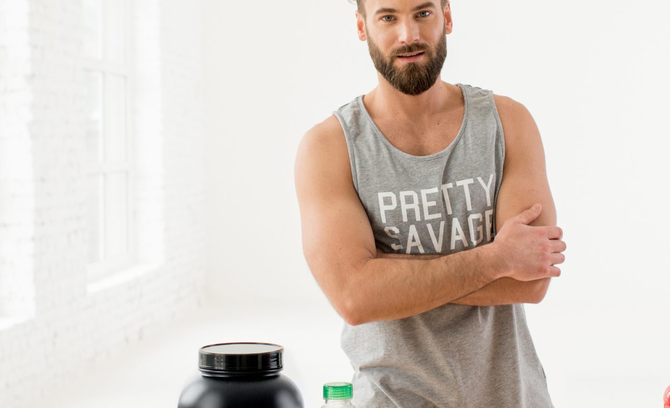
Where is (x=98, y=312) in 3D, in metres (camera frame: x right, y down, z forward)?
(-1.20, 0.55, 5.78)

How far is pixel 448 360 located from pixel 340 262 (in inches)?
9.3

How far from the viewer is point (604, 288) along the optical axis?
8.03 m

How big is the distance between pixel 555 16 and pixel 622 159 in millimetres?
1157

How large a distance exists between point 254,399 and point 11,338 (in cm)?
368

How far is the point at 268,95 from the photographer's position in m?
8.44

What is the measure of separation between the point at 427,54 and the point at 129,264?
5.37m

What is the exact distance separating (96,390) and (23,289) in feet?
1.99

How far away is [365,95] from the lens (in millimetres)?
1893

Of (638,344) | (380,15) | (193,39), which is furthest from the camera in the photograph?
(193,39)

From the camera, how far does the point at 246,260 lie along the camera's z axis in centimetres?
839

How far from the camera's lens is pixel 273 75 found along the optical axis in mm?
8423

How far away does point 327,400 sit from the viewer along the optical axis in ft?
4.17

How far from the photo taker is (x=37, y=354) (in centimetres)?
494

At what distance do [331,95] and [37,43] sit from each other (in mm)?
3653

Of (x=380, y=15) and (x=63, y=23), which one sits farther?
(x=63, y=23)

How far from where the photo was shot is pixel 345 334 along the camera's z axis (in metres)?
1.87

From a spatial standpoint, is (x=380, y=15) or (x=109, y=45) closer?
(x=380, y=15)

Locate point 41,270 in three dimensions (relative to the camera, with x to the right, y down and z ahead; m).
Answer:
(-1.28, 0.29, 4.97)

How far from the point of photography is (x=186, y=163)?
25.6ft

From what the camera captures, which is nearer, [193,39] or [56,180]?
[56,180]

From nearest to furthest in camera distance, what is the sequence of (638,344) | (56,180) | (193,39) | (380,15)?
1. (380,15)
2. (56,180)
3. (638,344)
4. (193,39)

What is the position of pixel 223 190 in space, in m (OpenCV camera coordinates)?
(-0.83, -0.10, 8.43)
